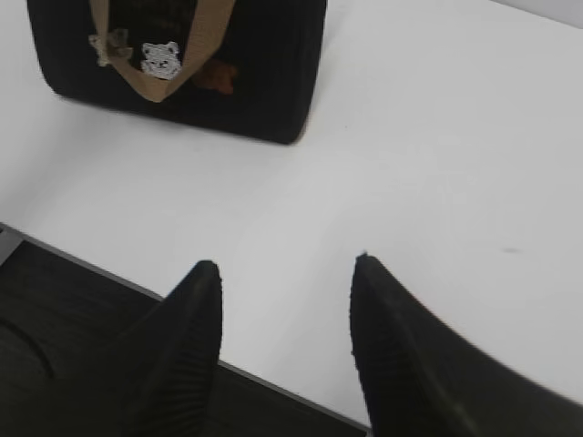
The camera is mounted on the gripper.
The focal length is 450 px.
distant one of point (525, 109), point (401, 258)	point (525, 109)
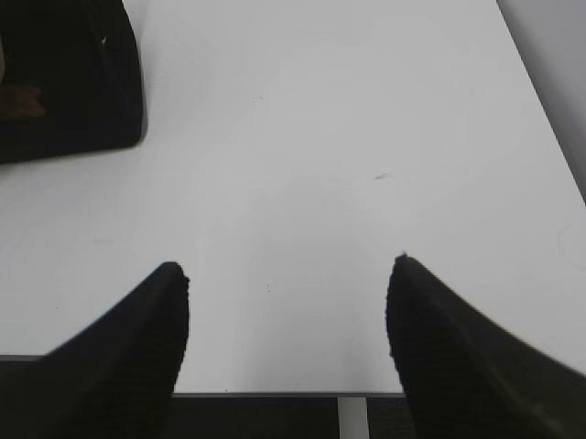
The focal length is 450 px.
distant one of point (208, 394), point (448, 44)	point (448, 44)
